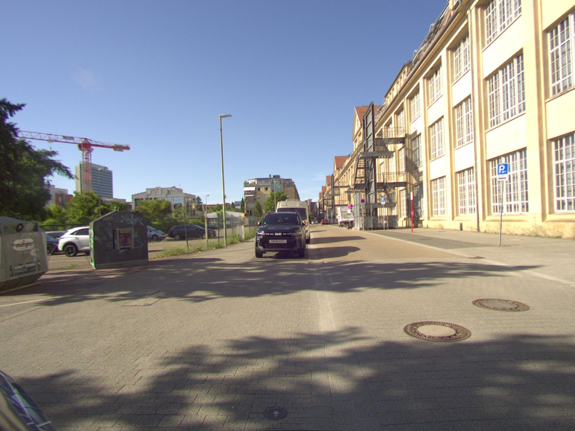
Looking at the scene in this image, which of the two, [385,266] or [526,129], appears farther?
[526,129]

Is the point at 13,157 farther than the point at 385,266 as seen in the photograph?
Yes

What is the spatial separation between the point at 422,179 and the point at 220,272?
32.6 m

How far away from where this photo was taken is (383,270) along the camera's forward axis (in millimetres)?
9120

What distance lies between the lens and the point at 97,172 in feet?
179

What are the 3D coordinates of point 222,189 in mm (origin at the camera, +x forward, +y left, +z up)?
(19056, 3400, 1346)

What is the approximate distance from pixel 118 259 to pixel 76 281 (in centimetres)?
262

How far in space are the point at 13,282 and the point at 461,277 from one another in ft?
31.8

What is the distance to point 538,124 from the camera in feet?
56.9

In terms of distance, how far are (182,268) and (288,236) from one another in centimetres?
366

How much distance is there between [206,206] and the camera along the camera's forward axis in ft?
58.2

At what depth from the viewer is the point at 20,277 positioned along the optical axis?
8.17m

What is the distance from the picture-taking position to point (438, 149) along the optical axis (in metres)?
33.3

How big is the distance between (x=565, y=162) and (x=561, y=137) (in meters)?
1.28

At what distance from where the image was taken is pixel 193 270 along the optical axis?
34.2 ft

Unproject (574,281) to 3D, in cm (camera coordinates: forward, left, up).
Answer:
(706, -580, -129)

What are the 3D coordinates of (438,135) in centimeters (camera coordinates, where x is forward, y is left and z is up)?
(3319, -1419, 731)

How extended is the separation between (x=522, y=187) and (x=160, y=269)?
19565 millimetres

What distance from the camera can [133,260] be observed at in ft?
39.6

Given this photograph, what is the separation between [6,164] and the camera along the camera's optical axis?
37.3m

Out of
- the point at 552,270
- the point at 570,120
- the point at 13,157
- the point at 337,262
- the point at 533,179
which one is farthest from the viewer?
the point at 13,157

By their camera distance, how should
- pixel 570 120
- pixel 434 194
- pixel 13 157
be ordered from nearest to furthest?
pixel 570 120
pixel 434 194
pixel 13 157

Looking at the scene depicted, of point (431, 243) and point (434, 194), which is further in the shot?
point (434, 194)
